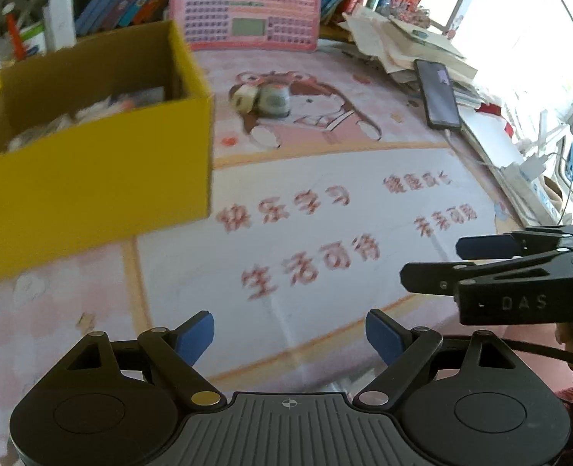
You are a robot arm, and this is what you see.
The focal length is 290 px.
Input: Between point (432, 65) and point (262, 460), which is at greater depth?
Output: Point (432, 65)
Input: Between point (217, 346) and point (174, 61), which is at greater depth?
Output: Point (174, 61)
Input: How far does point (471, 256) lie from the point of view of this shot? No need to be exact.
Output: 187 mm
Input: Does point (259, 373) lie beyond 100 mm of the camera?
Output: Yes
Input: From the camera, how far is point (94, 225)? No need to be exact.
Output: 182 mm
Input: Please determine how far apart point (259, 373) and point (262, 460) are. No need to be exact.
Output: 154 mm
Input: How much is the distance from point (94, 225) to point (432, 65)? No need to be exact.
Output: 620 mm
